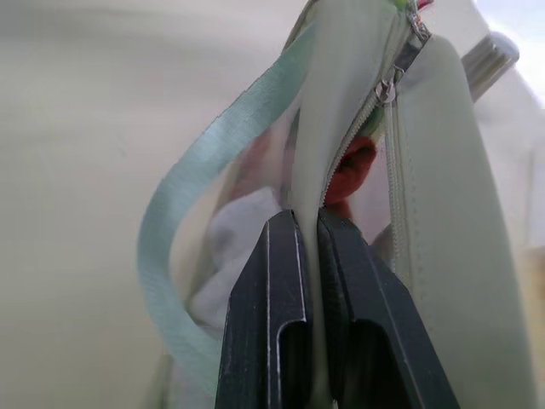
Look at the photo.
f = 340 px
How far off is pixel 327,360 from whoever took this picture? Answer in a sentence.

In this image, the depth of pixel 327,360 is roughly 6.7 centimetres.

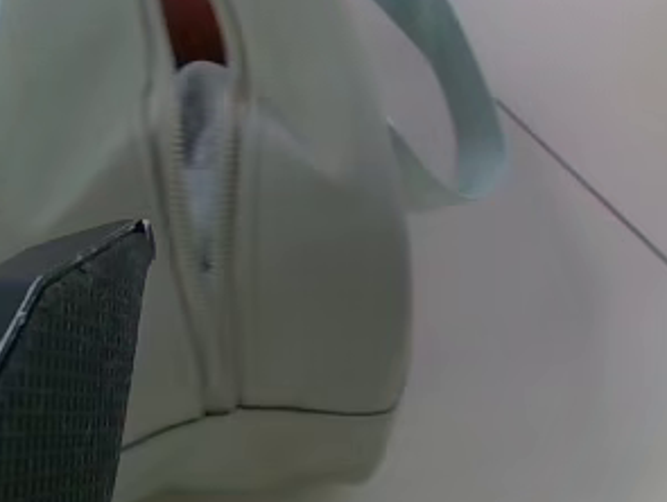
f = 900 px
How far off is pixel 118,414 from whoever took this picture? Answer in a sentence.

In this image, the depth of pixel 118,414 is roughly 8.8 centimetres.

